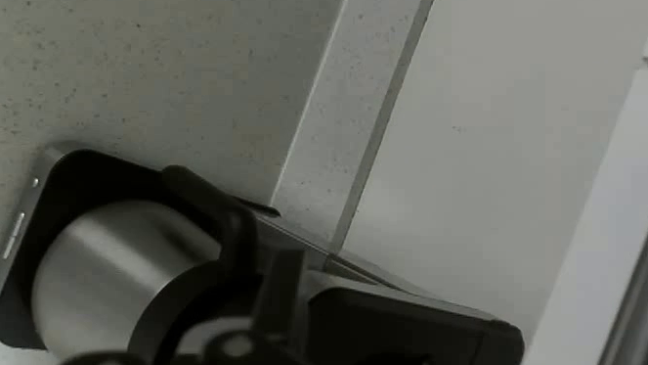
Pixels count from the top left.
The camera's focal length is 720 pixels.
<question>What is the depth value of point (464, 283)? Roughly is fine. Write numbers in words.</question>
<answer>sixty-two centimetres</answer>
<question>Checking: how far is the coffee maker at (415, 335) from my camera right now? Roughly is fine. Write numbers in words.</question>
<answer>forty-four centimetres</answer>
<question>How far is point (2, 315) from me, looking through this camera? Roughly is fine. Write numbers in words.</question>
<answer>fifty-eight centimetres</answer>
